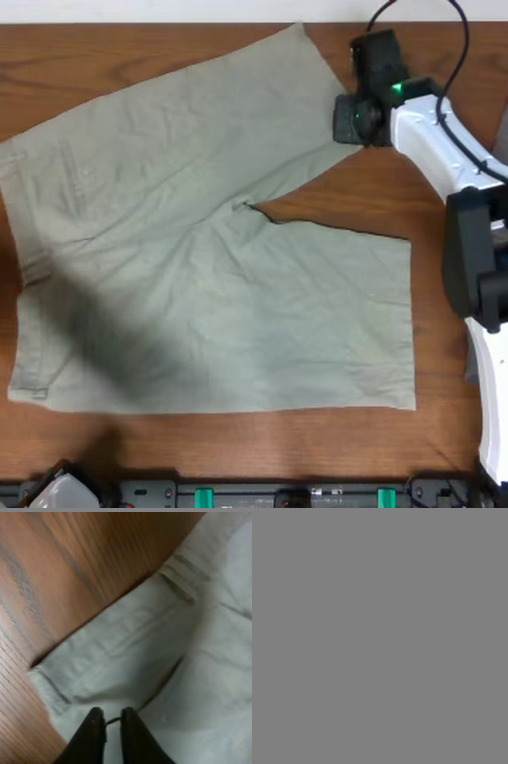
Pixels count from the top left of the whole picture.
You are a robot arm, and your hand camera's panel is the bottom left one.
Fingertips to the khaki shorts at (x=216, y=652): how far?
Right now, the khaki shorts at (x=216, y=652) is 240 millimetres from the gripper tips.

